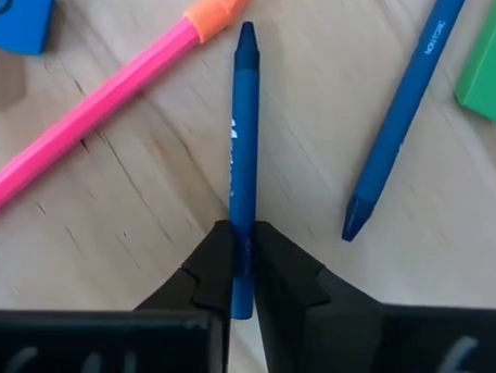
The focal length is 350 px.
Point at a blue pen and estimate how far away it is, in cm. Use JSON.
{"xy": [245, 86], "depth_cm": 8.9}
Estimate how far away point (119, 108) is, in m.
0.09
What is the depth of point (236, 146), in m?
0.09
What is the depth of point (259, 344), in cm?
10.1
